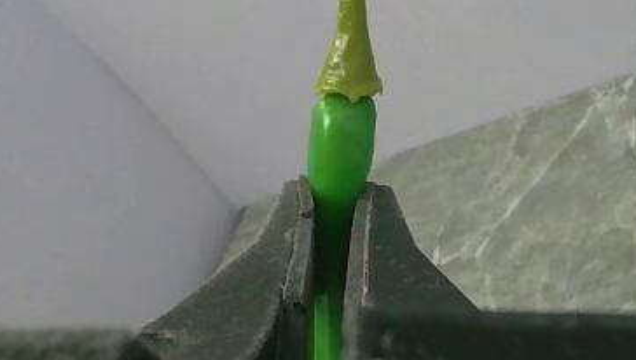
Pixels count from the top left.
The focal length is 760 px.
Q: How far back from the lens is the spot at pixel (196, 170), in inches? Round it.
A: Relative to the camera, the spot at pixel (196, 170) sits at a depth of 34 inches.
Q: Which is closest to the camera between the spot at pixel (516, 186) and the spot at pixel (100, 42)?
A: Between the spot at pixel (100, 42) and the spot at pixel (516, 186), the nearer to the camera turns out to be the spot at pixel (516, 186).
Q: How far away from the viewer does the thin long green vegetable at (341, 135) sit, in inches? Round it.
A: The thin long green vegetable at (341, 135) is at a depth of 5 inches.
Q: Could you figure out which of the spot at pixel (58, 256) and the spot at pixel (280, 275) is farther away?
A: Of the spot at pixel (58, 256) and the spot at pixel (280, 275), the camera is farther from the spot at pixel (58, 256).
Q: Next, the distance between the thin long green vegetable at (341, 135) and the spot at pixel (516, 186). Measure in inches. Round it.
A: The spot at pixel (516, 186) lies at a distance from the thin long green vegetable at (341, 135) of about 19 inches.
